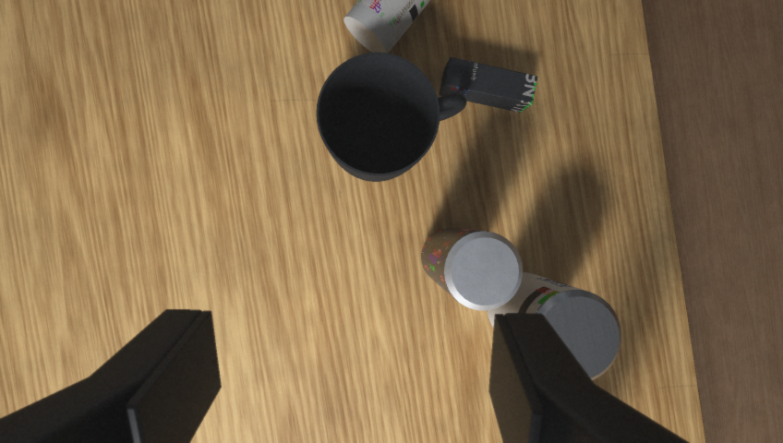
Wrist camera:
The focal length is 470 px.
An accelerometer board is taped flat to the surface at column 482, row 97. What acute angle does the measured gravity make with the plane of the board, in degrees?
1
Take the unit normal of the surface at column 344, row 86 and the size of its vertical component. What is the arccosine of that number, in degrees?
88
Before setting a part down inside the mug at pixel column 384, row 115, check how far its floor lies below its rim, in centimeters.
8
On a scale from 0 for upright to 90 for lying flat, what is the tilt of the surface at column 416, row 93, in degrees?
2
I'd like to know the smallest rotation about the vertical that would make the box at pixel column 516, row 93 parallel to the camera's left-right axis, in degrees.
11
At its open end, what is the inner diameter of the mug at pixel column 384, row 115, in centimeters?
9
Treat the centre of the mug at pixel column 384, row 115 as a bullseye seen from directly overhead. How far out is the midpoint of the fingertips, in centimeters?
11
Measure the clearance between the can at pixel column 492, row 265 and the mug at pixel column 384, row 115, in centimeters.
6
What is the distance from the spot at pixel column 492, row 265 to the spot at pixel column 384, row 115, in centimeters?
19
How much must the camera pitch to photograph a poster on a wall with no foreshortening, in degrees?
87
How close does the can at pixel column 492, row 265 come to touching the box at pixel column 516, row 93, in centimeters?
12
